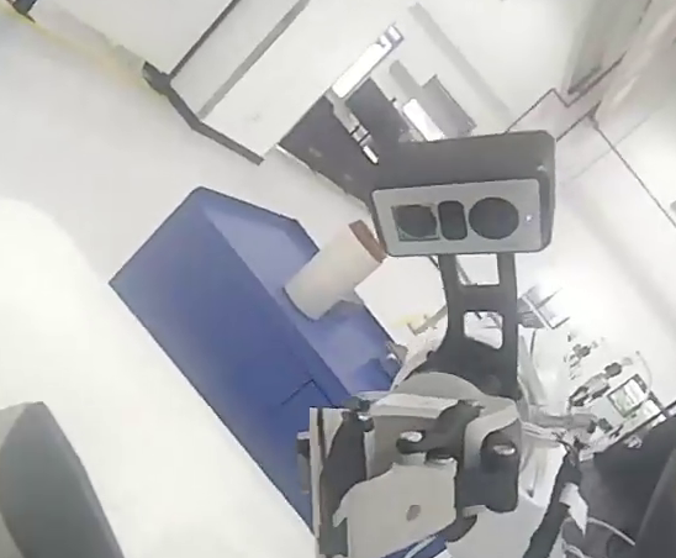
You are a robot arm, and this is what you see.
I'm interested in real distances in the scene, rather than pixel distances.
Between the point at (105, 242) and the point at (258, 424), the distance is 195 cm.
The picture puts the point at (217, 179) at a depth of 463 cm.
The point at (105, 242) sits 258 cm from the camera.
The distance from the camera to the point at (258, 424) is 85 cm.
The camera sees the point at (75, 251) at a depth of 82 cm.
